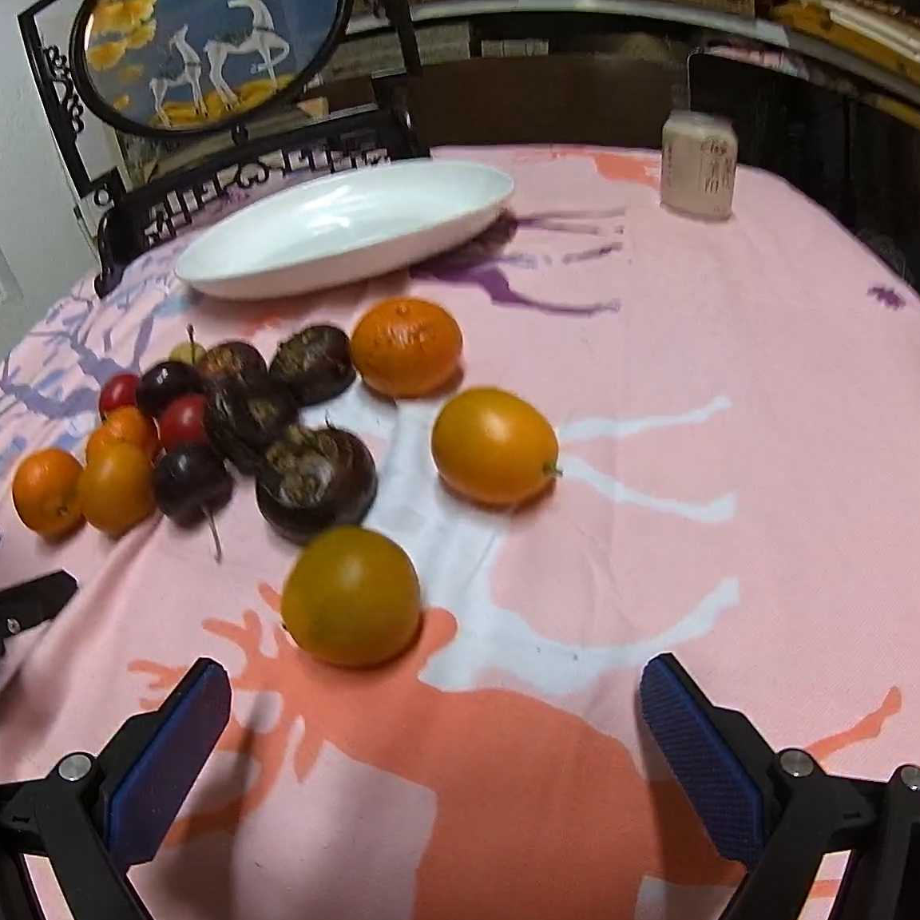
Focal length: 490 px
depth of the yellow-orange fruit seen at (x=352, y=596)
About 11.4 cm.

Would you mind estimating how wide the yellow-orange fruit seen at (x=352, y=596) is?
roughly 3.6 cm

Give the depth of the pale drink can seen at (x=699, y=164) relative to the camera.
The camera is 26.6 cm from the pale drink can seen at (x=699, y=164).

